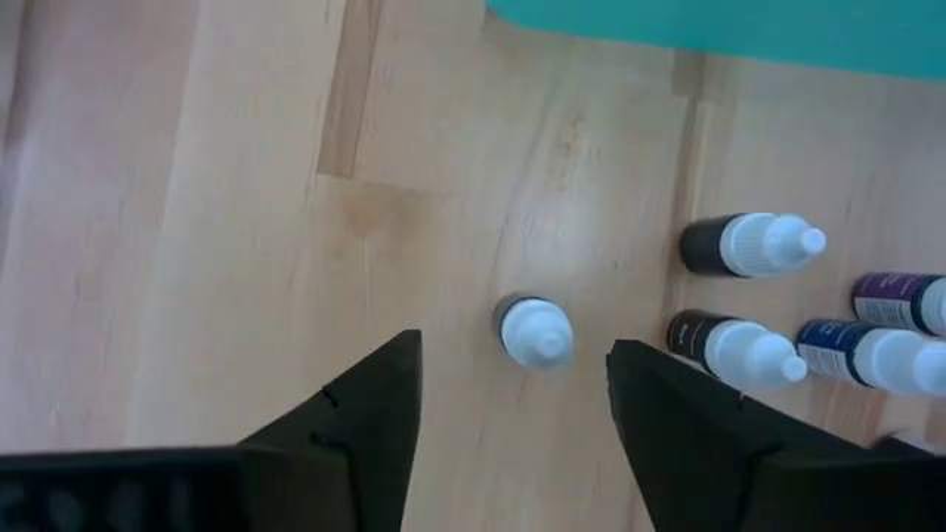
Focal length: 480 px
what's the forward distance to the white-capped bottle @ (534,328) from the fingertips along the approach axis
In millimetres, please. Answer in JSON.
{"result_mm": 7}
